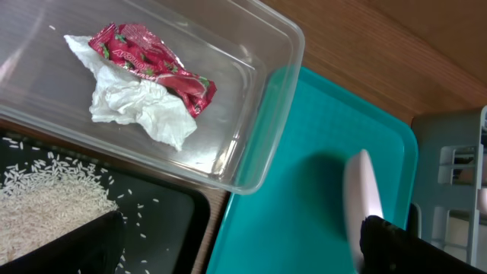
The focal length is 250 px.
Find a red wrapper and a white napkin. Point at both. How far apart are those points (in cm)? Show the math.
Red wrapper: at (124, 43), depth ≈ 25.1 cm
White napkin: at (132, 100), depth ≈ 25.7 cm
Offset in the image plane ≈ 5.8 cm
Depth offset = 25.7 − 25.1 = 0.6 cm
Straight-line distance = √(offset in the image plane² + depth offset²) = √(5.8² + 0.6²) = 5.8 cm
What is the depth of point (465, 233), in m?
0.340
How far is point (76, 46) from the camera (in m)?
0.261
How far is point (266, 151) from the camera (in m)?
0.237
